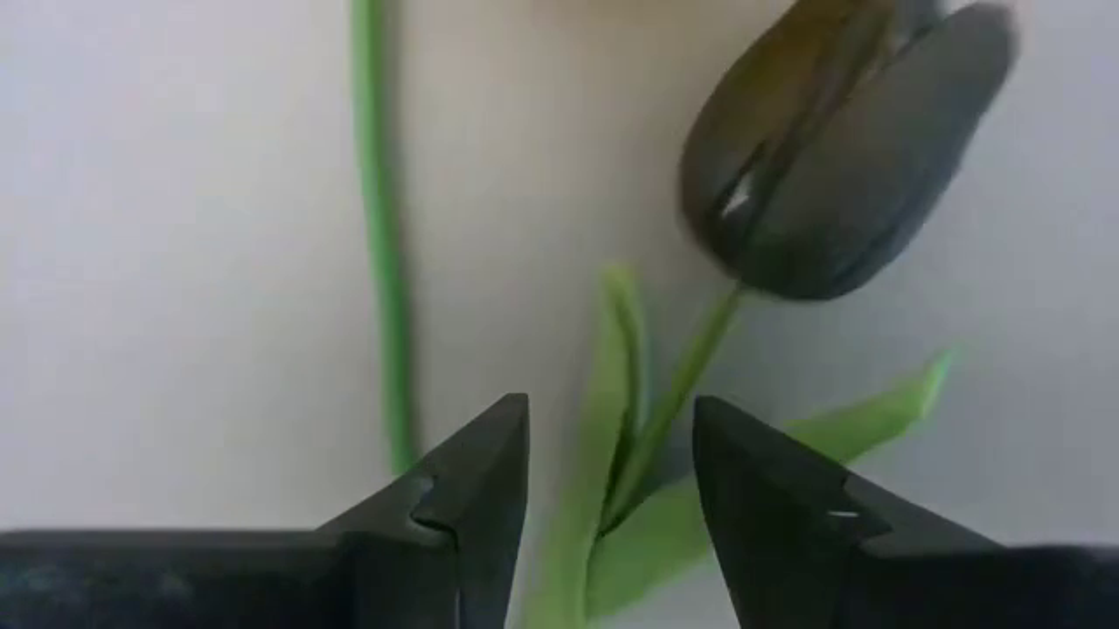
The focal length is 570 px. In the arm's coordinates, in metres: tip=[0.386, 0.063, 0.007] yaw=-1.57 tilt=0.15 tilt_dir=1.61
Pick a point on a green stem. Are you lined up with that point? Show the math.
Green stem: at (705, 343)
Spot straight below the gripper: (619, 392)
Gap right in the image ≈ 0.016 m
Gap up in the image ≈ 0.012 m
Image right, in the arm's axes = (cos(yaw), sin(yaw)) = (cos(-1.57), sin(-1.57)) = (0.001, -1.000)
Image up, in the arm's axes = (-sin(yaw), cos(yaw)) = (1.000, 0.001)
Move = gap right × image right + gap up × image up = 0.016 × (0.001, -1.000) + 0.012 × (1.000, 0.001) = (0.012, -0.016) m
Target = tip + move = (0.386, 0.063) + (0.012, -0.016) = (0.398, 0.047) m
Length of the move = √(0.012² + (-0.016)²) = 0.02000 m
Lined up (within 0.02 m)? 0.02000 ≥ 0.02, so no
